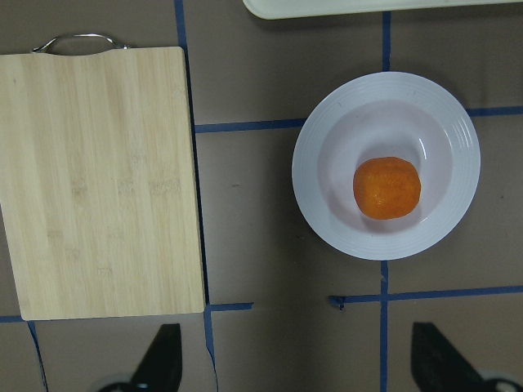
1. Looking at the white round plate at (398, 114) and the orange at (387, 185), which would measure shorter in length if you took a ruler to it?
The orange
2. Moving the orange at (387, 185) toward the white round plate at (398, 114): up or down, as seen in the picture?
Up
